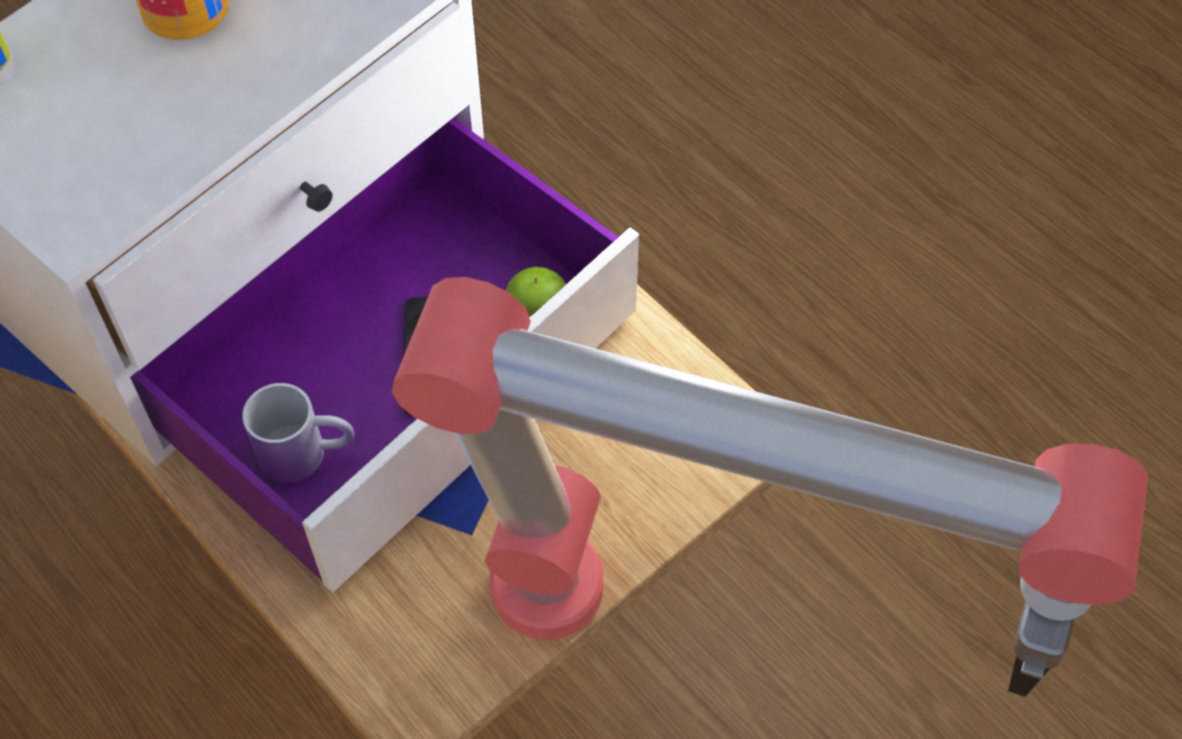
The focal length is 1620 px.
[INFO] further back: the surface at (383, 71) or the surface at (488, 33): the surface at (488, 33)
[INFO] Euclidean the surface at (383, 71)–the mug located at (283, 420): 0.37 meters
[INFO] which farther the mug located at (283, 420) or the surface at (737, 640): the surface at (737, 640)
